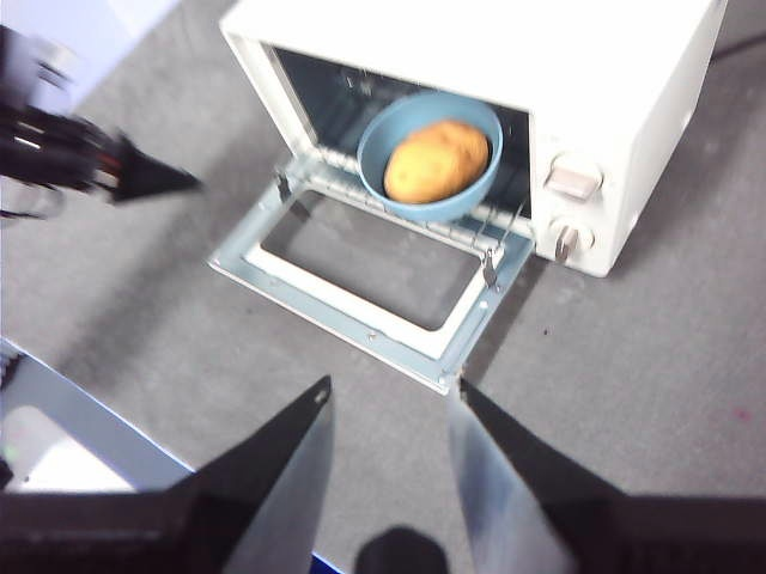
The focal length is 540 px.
the smooth oval potato width across = 6 cm
max dimension of the smooth oval potato = 9 cm
